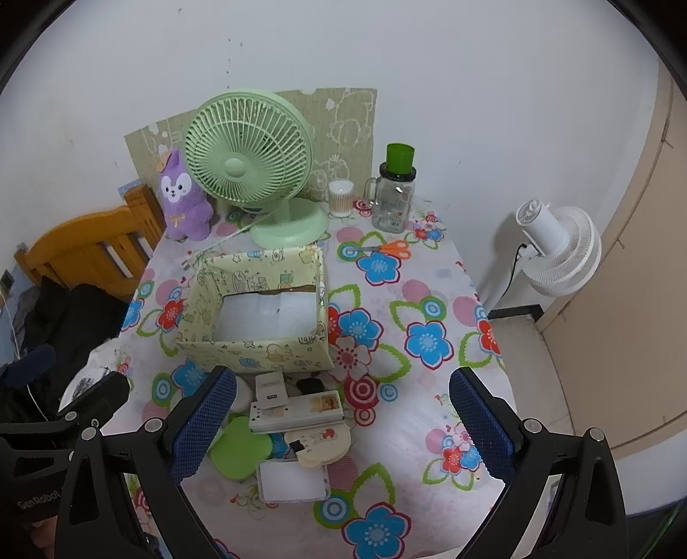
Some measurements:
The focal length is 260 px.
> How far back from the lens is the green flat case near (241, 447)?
29.0 centimetres
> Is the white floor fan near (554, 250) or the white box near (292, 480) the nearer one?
The white box
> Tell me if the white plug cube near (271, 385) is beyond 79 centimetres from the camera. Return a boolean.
False
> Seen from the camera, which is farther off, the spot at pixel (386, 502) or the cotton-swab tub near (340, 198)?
The cotton-swab tub near (340, 198)
